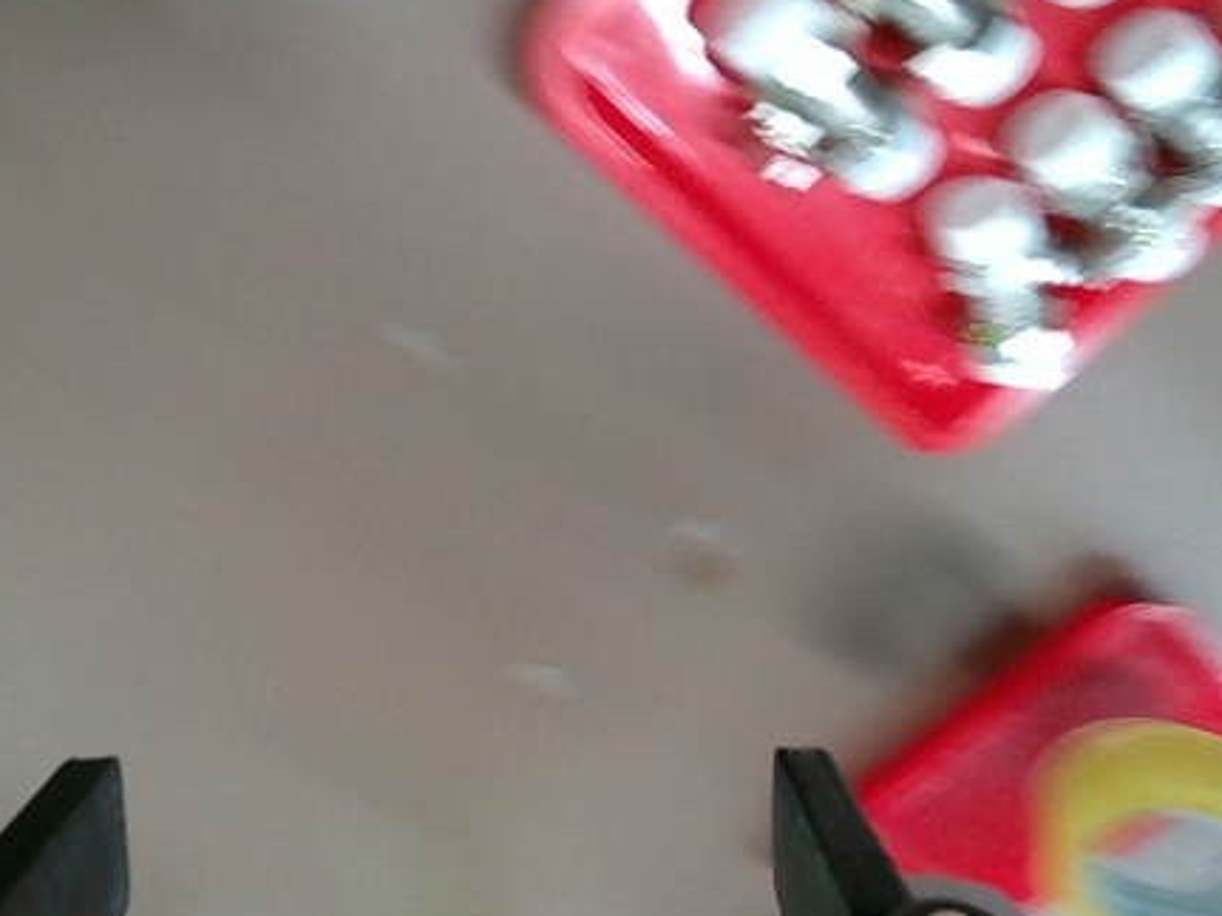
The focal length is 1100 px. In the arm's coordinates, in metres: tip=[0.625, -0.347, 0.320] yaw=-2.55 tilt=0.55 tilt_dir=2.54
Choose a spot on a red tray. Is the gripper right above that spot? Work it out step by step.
Red tray: pixel (834, 262)
Where the gripper would land: (308, 65)
Offset right in the picture ~ 0.235 m
Offset up in the picture ~ -0.117 m
Picture right, in the arm's axes = (cos(yaw), sin(yaw)) = (cos(-2.55), sin(-2.55)) = (-0.830, -0.558)
Picture up, in the arm's axes = (-sin(yaw), cos(yaw)) = (0.558, -0.830)
Move = offset right * picture right + offset up * picture up = 0.235 * (-0.830, -0.558) + (-0.117) * (0.558, -0.830) = (-0.260, -0.034) m
Goal = tip + move = (0.625, -0.347) + (-0.260, -0.034) = (0.365, -0.381) m
Length of the move = sqrt((-0.260)**2 + (-0.034)**2) = 0.262 m
Lined up (within 0.02 m)? 0.262 >= 0.02, so no
